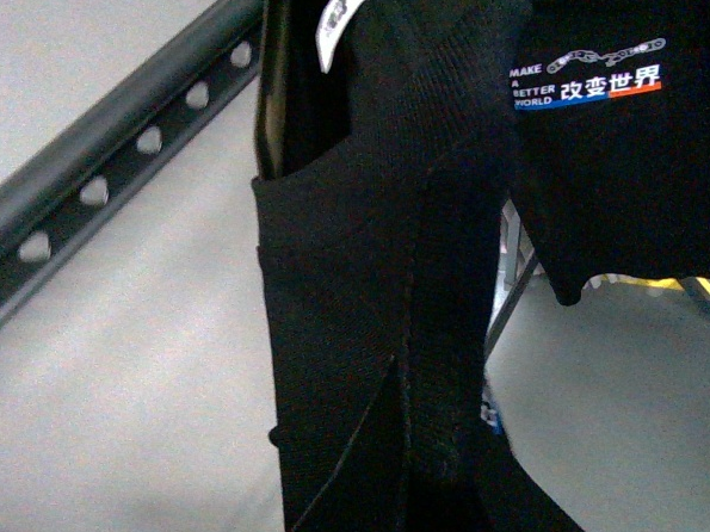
Judging by eye, point column 156, row 156 is 360 millimetres from the camera.
Looking through the camera, point column 88, row 146 is about 313 millimetres away.
The extra depth of point column 390, row 178 over point column 431, row 378 is 29 millimetres.
In camera coordinates, point column 421, row 381 has a depth of 71 millimetres.
The camera depth at point column 363, row 206 is 117 millimetres.
